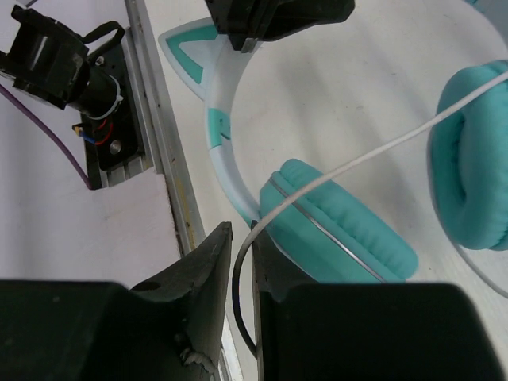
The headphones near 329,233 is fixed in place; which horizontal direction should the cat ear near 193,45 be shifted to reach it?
Right
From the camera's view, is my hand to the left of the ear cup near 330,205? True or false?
True
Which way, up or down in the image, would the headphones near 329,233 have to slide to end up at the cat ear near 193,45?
Up
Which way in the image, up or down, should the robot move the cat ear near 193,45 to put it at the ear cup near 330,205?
Down
